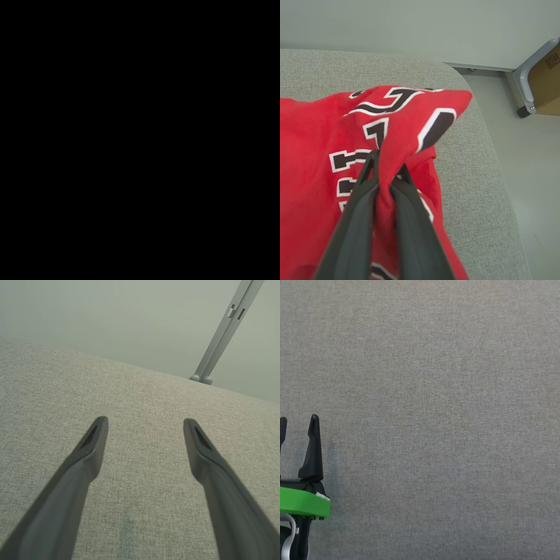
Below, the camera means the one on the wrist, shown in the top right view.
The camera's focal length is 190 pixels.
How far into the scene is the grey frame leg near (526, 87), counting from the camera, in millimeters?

894

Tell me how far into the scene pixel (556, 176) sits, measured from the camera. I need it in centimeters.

86.9

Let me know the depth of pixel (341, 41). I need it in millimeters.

517

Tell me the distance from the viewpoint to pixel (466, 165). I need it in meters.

0.262

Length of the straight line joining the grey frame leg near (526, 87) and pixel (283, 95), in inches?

36.5

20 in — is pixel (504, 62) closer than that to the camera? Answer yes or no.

no

